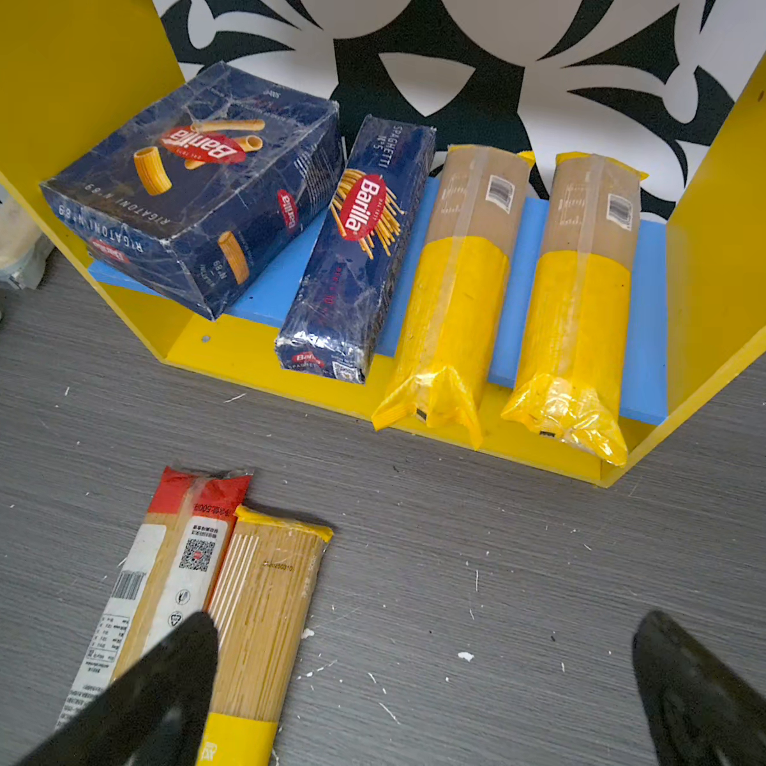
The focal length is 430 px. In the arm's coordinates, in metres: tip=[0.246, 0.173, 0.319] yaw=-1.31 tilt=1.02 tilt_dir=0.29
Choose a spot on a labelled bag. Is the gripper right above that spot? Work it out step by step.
Labelled bag: at (446, 346)
Going straight down, the gripper lands at: (439, 657)
Error right in the image ≈ 0.009 m
Error up in the image ≈ 0.162 m
Image right, in the arm's axes = (cos(yaw), sin(yaw)) = (cos(-1.31), sin(-1.31)) = (0.258, -0.966)
Image up, in the arm's axes = (-sin(yaw), cos(yaw)) = (0.966, 0.258)
Move = error right × image right + error up × image up = 0.009 × (0.258, -0.966) + 0.162 × (0.966, 0.258) = (0.159, 0.033) m
Target = tip + move = (0.246, 0.173) + (0.159, 0.033) = (0.405, 0.206) m
Distance to move = √(0.159² + 0.033²) = 0.162 m
Lined up (within 0.02 m)? 0.162 ≥ 0.02, so no
